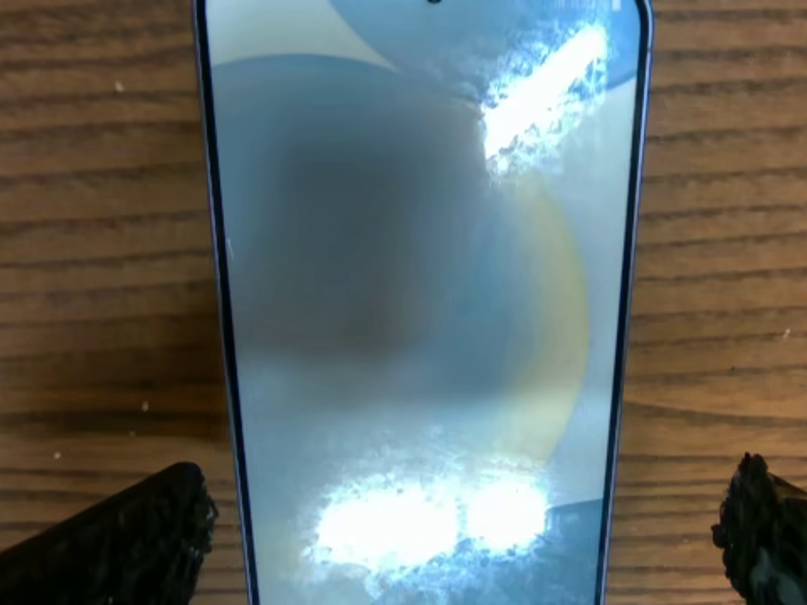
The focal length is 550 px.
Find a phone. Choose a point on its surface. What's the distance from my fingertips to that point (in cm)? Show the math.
Where the fingertips would meet: pixel (471, 496), depth ≈ 9.5 cm
Phone: pixel (426, 123), depth ≈ 9.4 cm
Forward = object depth − fingertip depth = 9.4 − 9.5 = -0.1 cm
Right of the fingertips ≈ -0.8 cm
Down from the fingertips ≈ -6.5 cm
Total distance = √(forward² + right² + down²) = √((-0.1)² + (-0.8)² + (-6.5)²) = 6.5 cm
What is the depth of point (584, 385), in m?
0.110
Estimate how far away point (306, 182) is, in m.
0.094
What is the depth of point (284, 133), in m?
0.092
